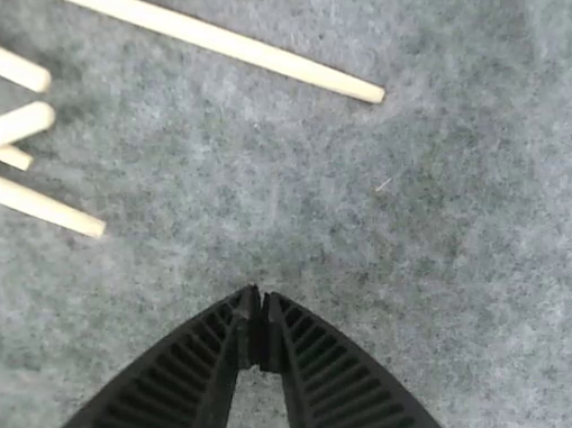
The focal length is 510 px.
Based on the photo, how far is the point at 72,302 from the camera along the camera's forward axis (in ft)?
0.412

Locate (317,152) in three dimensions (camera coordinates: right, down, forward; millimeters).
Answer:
(8, -16, 134)

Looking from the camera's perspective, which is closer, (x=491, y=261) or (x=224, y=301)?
(x=224, y=301)

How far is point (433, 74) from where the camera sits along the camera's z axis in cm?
13.8

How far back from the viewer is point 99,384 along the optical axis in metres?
0.128

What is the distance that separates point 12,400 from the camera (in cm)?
12.5

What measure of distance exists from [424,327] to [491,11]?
88mm

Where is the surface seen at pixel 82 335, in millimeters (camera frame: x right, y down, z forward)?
(-50, 30, 127)

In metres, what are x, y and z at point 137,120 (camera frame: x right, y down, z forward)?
(-0.036, -0.023, 0.125)

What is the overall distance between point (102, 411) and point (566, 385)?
5.34 inches

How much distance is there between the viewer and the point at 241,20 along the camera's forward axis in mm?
128

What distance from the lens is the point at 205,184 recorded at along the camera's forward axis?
129 millimetres

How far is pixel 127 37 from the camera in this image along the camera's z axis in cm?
12.3

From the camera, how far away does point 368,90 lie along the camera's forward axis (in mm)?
133

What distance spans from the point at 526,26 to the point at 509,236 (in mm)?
58

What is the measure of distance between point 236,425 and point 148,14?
105 millimetres

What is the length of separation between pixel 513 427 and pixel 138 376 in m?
0.116

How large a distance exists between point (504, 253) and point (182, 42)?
10.4 cm

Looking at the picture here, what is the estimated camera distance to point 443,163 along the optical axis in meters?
0.140
